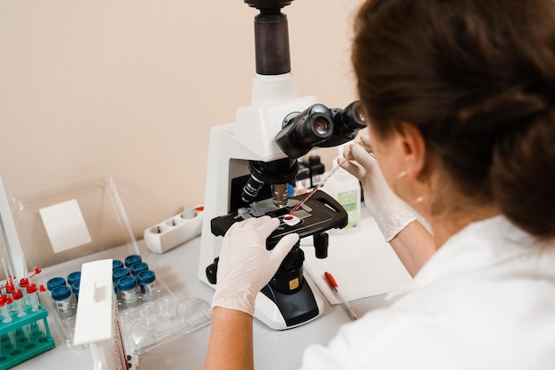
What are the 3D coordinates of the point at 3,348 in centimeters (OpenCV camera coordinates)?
(-57, 34, 114)

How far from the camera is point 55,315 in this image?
4.16ft

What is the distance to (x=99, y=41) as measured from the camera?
4.71ft

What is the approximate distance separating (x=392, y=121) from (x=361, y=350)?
30 centimetres

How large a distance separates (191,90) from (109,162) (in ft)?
1.02

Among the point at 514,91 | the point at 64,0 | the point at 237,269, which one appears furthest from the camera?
the point at 64,0

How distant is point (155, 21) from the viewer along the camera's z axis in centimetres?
149

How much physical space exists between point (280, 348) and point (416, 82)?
71 centimetres

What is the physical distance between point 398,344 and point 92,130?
1.10m

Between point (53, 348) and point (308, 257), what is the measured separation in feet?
2.14

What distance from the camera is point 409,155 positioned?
2.38 ft

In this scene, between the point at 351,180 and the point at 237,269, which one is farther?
the point at 351,180

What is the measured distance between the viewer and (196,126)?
1.64 m

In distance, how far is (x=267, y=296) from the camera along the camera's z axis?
1.23m

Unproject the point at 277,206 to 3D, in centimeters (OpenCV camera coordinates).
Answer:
(0, 5, 124)

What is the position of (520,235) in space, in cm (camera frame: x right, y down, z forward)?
(32, 7, 72)

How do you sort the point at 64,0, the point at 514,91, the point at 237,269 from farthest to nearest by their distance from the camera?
the point at 64,0
the point at 237,269
the point at 514,91

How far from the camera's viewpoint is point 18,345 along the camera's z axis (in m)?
1.15

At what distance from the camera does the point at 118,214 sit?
1.58m

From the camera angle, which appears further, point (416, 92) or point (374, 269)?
point (374, 269)

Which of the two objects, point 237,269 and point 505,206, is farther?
point 237,269

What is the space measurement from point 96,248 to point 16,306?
49 centimetres

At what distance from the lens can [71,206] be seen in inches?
59.3
